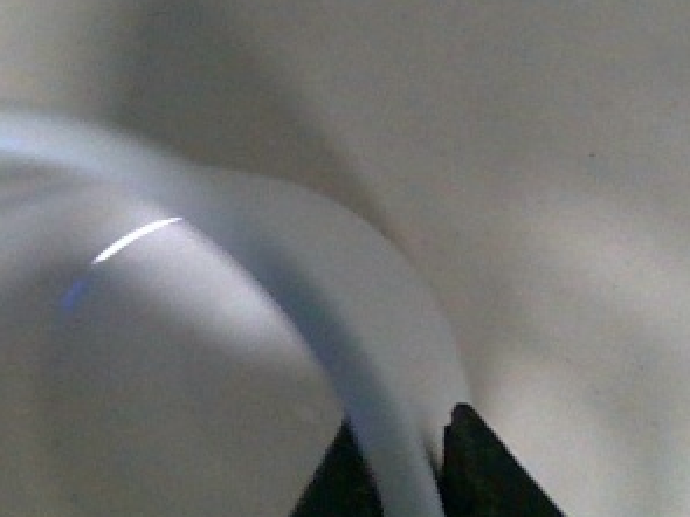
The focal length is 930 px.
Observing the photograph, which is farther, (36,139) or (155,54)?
(155,54)

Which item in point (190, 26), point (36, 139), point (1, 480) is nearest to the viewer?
point (36, 139)

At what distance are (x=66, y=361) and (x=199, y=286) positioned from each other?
2.7 centimetres

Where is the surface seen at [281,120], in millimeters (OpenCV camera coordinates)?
(-12, -26, 172)

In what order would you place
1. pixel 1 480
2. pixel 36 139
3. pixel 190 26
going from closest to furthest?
1. pixel 36 139
2. pixel 1 480
3. pixel 190 26

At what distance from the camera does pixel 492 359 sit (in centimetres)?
16.5

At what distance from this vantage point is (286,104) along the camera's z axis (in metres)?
0.172

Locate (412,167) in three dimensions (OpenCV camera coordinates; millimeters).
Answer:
(12, -16, 167)

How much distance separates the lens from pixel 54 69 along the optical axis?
182 millimetres

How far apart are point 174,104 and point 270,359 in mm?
52

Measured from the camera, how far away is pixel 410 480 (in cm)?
7.9

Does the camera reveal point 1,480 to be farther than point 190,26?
No

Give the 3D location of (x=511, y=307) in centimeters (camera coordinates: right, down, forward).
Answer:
(2.9, 0.9, 16.4)

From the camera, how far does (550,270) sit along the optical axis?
6.40 inches

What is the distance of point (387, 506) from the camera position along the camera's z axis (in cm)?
8.0

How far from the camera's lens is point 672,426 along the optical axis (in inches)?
6.25

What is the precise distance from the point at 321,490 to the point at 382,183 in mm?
92

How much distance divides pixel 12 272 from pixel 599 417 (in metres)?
0.101

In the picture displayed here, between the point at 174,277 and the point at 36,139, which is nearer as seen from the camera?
the point at 36,139

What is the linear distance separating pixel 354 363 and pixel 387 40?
0.103m

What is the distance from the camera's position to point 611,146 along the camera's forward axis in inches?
6.32

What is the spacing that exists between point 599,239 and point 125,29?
0.097 meters

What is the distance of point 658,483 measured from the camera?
159 mm
